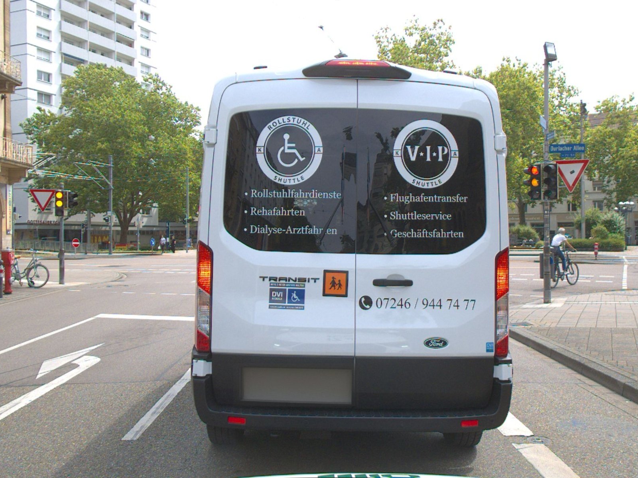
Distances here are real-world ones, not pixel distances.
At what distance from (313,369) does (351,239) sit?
2.51ft

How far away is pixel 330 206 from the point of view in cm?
380

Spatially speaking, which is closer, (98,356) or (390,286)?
(390,286)

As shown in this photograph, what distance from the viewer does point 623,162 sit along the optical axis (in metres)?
72.7

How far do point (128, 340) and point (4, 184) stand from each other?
23.5m

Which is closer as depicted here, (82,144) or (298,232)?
(298,232)

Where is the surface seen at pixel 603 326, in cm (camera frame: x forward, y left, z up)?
(989, -442, -130)

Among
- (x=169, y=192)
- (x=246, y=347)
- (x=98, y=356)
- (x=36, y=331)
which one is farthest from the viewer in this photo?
(x=169, y=192)

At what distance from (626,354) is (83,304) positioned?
12533 millimetres

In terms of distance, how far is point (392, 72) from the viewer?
3.88m

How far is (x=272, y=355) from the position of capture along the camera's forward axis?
3.72 meters

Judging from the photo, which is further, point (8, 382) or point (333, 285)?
point (8, 382)

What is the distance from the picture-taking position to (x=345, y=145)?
12.7 ft

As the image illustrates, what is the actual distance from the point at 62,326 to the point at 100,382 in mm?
5596

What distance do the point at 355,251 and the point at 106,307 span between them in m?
12.5

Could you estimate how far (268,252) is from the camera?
12.4ft

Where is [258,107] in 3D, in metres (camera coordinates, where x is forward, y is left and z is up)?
(3.89, 0.37, 0.76)

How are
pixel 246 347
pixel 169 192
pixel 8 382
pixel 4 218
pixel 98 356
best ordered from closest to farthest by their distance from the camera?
1. pixel 246 347
2. pixel 8 382
3. pixel 98 356
4. pixel 4 218
5. pixel 169 192

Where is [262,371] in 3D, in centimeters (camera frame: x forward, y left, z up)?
(380, 33, -75)

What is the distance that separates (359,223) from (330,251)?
0.24 metres

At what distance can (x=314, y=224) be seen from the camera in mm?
3763

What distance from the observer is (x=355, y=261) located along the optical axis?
147 inches

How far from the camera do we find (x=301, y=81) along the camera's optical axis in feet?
12.7
